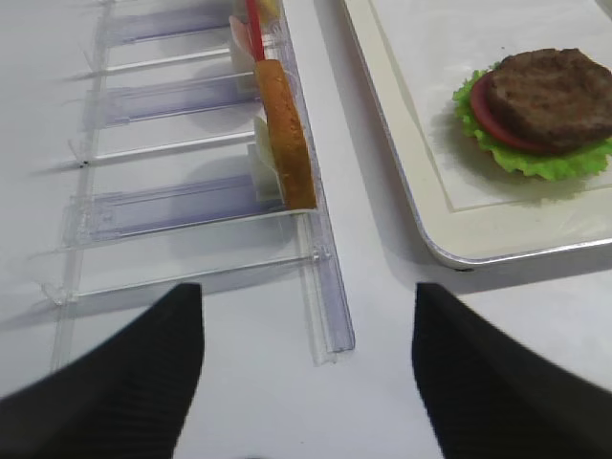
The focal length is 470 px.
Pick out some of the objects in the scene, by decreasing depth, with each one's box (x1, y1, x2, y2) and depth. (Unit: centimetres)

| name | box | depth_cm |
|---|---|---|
| white paper sheet | [372, 0, 612, 209] | 42.1 |
| clear acrylic rack | [26, 0, 355, 362] | 35.9 |
| red tomato slice | [470, 73, 551, 152] | 33.6 |
| brown burger patty | [487, 49, 612, 151] | 32.1 |
| green lettuce leaf | [453, 71, 612, 182] | 31.0 |
| beige tray | [344, 0, 612, 269] | 30.9 |
| bread slice | [255, 59, 317, 209] | 25.8 |

